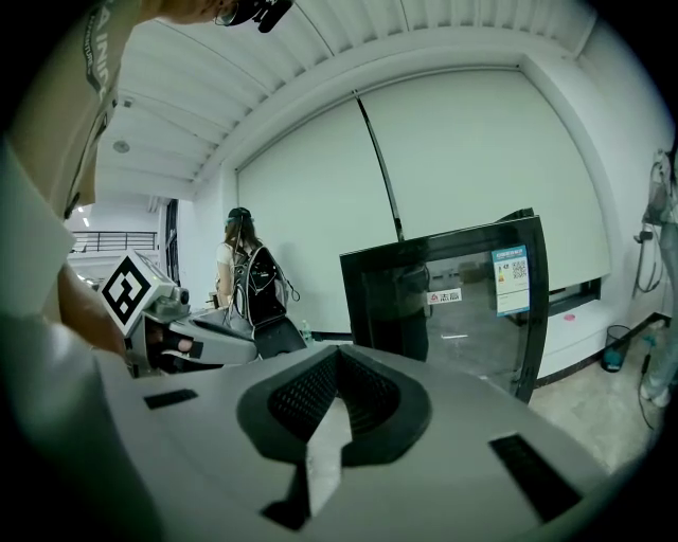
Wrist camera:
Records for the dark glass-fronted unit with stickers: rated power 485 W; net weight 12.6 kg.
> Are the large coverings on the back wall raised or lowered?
Lowered
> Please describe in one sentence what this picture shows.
A fisheye view over a grey gripper shows a pale indoor space with a dark glass-fronted appliance bearing stickers, a person wearing a backpack of equipment, and large pale blinds behind them.
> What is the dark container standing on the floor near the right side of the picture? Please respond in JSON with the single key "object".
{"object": "waste bin"}
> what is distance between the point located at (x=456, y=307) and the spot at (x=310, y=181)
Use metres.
1.40
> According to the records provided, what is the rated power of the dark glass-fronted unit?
485 W
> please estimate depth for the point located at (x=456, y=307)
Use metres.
0.22
